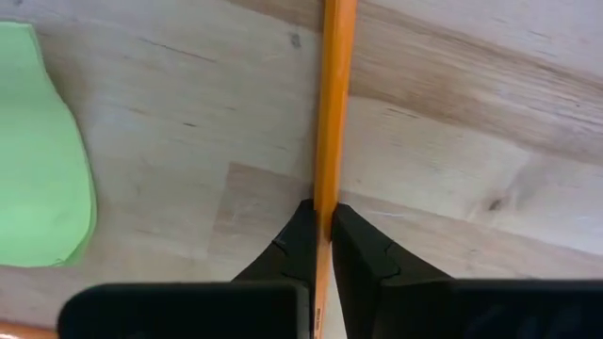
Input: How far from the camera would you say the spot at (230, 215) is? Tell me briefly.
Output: The depth is 0.104 m.
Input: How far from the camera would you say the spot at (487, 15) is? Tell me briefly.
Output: The depth is 0.079 m.
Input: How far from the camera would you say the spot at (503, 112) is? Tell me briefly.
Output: The depth is 0.093 m.
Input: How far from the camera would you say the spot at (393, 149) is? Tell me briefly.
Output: The depth is 0.096 m.
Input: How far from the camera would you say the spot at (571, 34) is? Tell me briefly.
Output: The depth is 0.083 m.
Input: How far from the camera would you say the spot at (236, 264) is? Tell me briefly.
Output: The depth is 0.115 m.
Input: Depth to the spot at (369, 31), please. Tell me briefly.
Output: About 0.080 m.
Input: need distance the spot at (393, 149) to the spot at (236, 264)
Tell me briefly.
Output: They're about 0.070 m apart.
